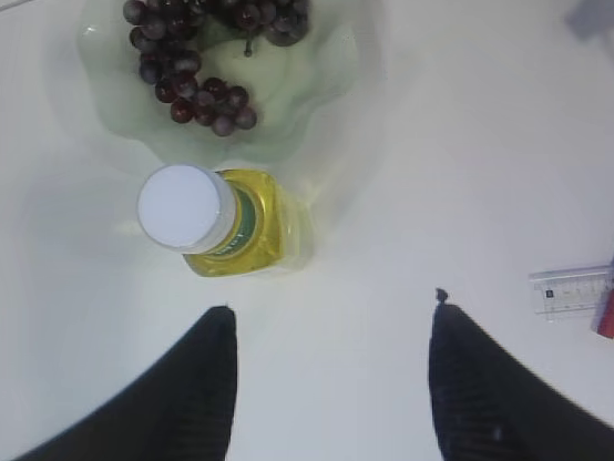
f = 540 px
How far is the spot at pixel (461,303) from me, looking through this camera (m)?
I'd estimate 0.421 m.
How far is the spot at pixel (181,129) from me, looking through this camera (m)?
I'd estimate 0.440 m.
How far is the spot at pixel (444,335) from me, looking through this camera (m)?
I'd estimate 0.104 m.
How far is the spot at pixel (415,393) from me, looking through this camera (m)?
I'd estimate 0.421 m.
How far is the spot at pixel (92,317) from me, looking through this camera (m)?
I'd estimate 0.465 m.
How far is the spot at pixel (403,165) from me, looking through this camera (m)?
I'd estimate 0.437 m.
